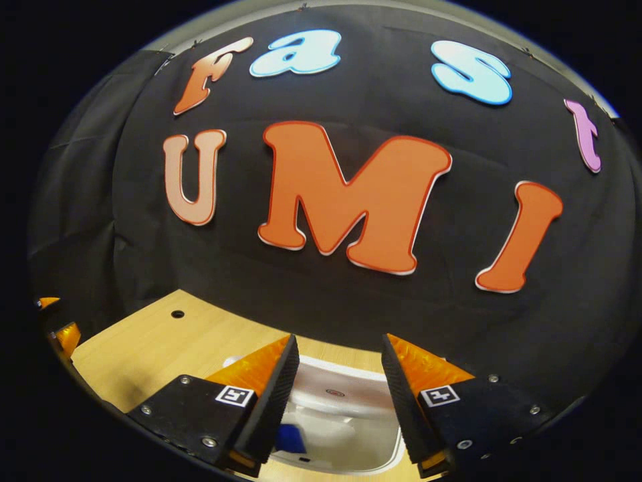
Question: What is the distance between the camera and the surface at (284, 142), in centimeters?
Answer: 36.7

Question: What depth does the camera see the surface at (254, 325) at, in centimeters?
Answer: 65.8

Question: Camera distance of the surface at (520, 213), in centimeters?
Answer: 27.7

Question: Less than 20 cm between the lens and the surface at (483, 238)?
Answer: Nope

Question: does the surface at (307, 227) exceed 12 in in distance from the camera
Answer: Yep

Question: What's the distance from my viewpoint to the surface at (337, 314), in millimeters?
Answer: 516

